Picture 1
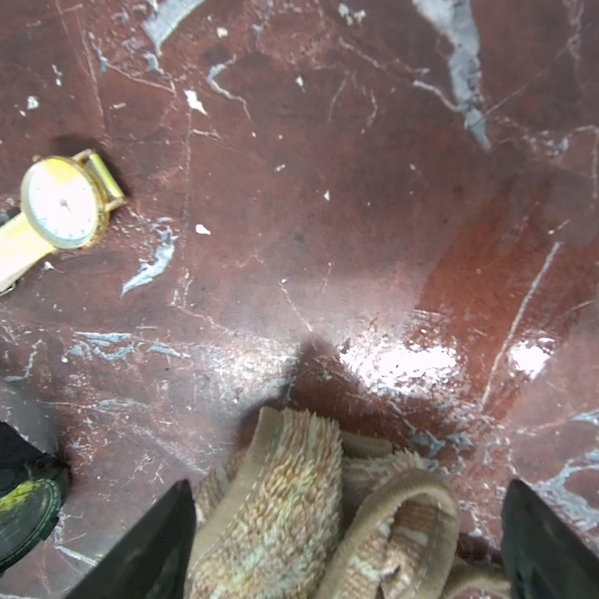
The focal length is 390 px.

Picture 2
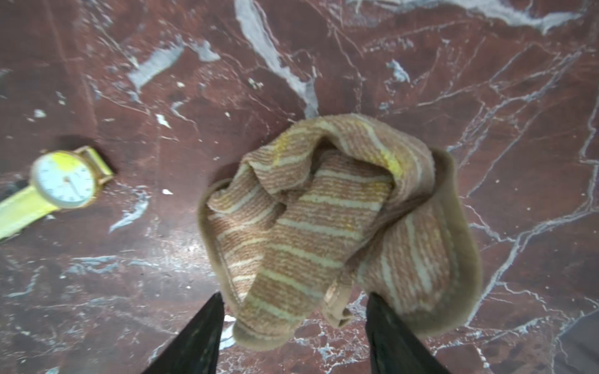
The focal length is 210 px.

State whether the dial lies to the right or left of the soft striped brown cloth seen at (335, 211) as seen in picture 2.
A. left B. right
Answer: A
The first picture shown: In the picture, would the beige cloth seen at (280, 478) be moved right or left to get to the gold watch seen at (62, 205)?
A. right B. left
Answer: B
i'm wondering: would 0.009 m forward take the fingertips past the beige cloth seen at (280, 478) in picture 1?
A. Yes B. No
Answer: B
